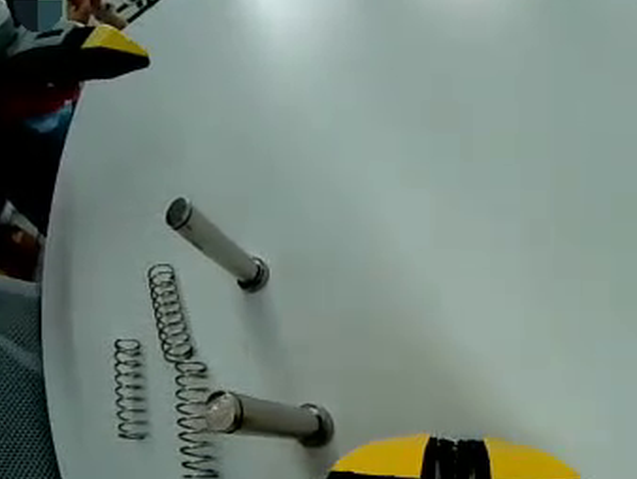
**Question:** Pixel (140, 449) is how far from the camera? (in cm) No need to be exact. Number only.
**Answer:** 18

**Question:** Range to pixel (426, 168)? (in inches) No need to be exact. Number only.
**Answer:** 7

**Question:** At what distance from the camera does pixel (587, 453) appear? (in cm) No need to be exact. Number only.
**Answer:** 10

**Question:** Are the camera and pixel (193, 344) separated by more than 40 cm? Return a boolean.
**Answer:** False

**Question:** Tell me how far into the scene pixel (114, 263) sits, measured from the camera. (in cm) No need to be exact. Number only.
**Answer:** 25

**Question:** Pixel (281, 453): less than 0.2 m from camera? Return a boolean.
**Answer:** True

